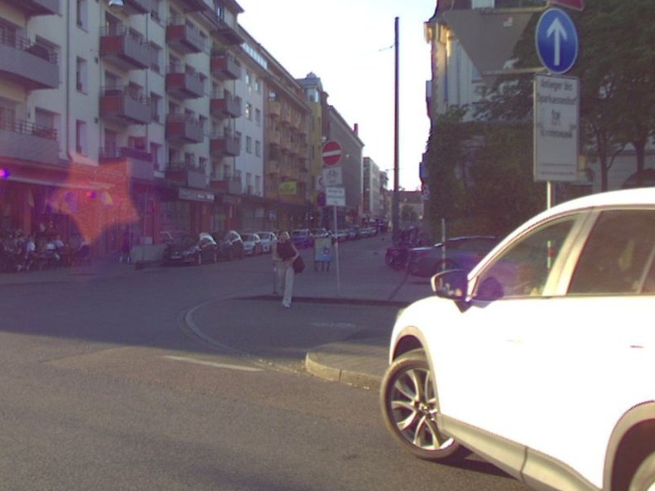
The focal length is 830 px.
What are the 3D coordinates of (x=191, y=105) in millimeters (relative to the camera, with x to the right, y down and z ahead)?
(-8906, -8837, 53293)

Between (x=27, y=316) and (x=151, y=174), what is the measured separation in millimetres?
27396

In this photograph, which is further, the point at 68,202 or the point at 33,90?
the point at 68,202

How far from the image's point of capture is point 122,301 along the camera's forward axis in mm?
18690

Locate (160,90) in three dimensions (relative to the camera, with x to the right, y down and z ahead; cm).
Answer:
(-968, -868, 4681)

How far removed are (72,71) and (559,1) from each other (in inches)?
1192

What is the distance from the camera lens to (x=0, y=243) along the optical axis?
2611cm

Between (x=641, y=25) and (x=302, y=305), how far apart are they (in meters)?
15.5

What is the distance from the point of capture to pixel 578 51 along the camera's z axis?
8278 millimetres

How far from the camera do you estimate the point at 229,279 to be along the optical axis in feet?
96.9

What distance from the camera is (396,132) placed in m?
38.1

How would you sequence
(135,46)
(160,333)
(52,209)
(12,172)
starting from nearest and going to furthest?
(160,333), (12,172), (52,209), (135,46)

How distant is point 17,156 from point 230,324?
52.4ft

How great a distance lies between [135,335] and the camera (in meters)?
12.6

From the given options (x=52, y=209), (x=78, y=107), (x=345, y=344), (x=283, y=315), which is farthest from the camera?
(x=78, y=107)

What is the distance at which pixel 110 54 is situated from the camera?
37.7 m

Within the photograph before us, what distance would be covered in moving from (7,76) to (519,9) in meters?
23.6

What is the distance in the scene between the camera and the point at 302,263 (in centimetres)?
1775

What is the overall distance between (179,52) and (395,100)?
678 inches

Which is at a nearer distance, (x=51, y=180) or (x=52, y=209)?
(x=51, y=180)

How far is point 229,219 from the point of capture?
6364 cm

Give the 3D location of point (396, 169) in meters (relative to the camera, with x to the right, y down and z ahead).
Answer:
(2.95, -3.31, 38.07)
